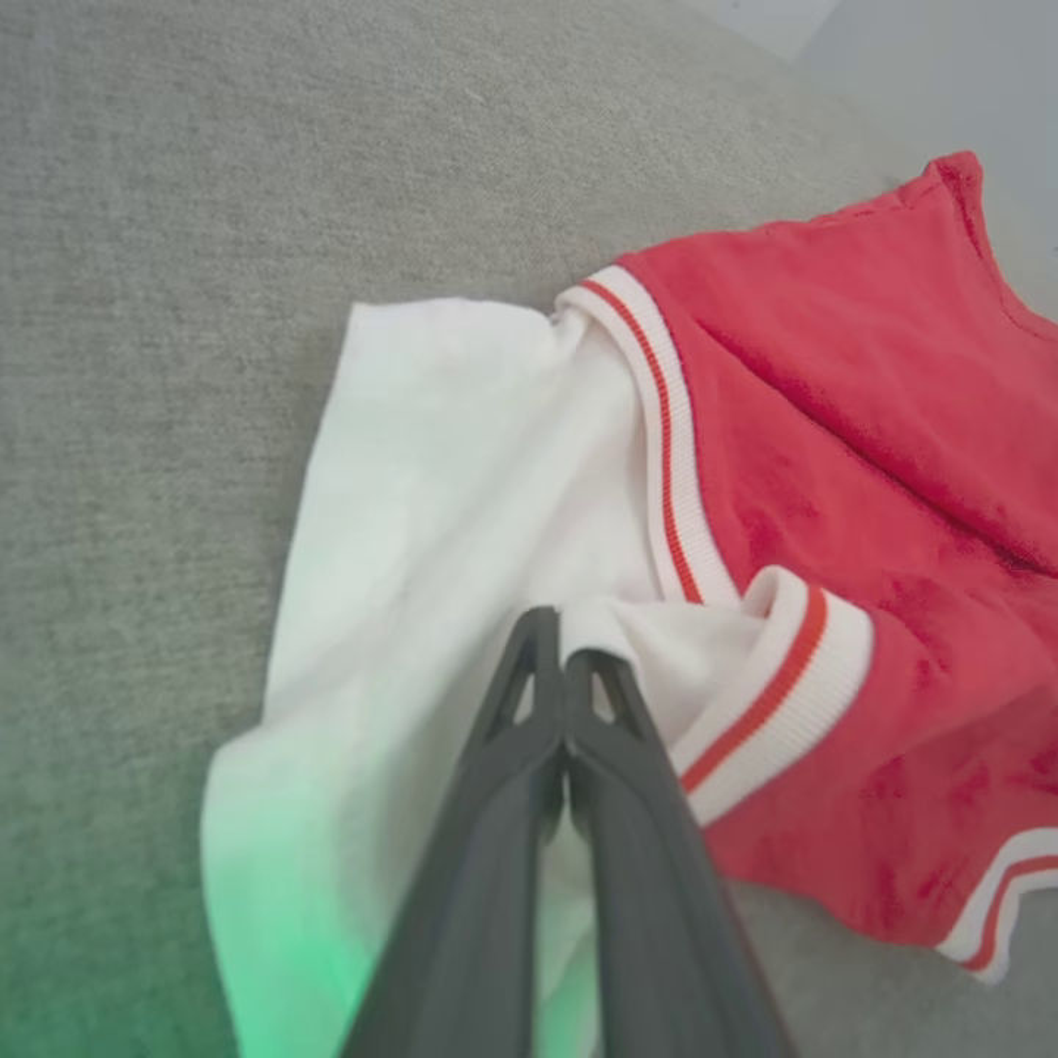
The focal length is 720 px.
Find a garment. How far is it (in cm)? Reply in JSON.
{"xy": [782, 541], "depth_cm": 14.8}
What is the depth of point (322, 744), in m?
0.085
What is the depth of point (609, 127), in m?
0.193
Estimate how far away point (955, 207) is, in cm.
29.0
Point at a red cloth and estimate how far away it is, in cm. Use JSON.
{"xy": [925, 475], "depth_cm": 18.8}
